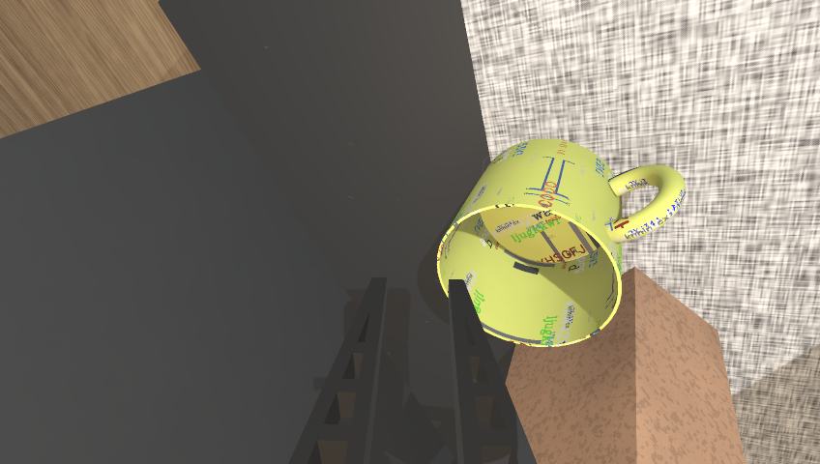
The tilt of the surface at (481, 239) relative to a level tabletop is 89 degrees.
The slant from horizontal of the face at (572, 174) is 89 degrees.
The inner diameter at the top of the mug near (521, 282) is 81 millimetres.
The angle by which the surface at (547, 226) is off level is 0 degrees.
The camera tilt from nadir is 42 degrees.
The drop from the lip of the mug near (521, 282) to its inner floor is 69 millimetres.
